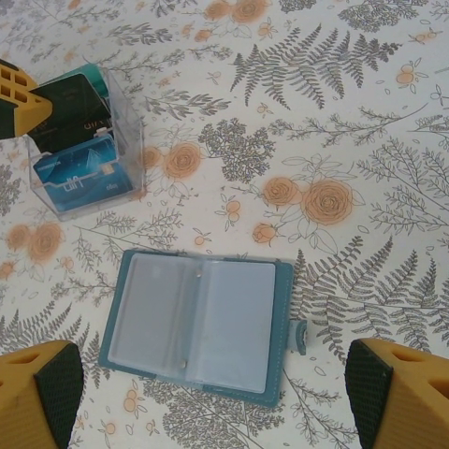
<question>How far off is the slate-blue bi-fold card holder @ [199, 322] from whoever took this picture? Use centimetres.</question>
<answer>about 29.2 cm</answer>
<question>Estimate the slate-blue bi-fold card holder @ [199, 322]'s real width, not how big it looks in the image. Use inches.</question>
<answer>about 3.9 in</answer>
